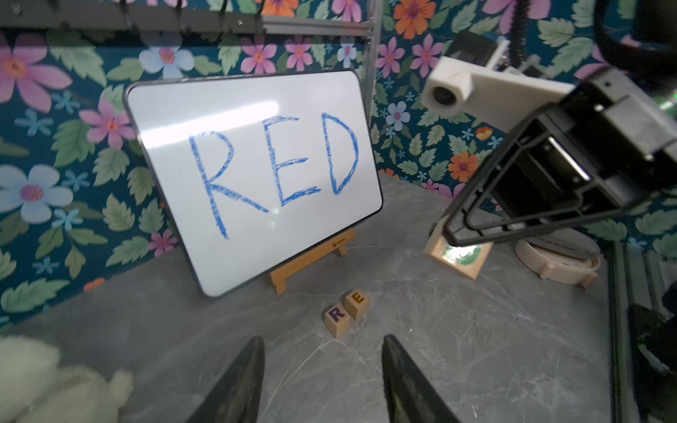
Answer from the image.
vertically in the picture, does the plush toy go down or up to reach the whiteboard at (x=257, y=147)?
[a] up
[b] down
[a] up

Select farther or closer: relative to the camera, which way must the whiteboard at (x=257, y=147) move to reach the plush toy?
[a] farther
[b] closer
[b] closer

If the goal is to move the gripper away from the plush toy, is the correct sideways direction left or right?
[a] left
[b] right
[b] right

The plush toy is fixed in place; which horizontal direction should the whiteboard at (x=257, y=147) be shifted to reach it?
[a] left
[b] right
[a] left

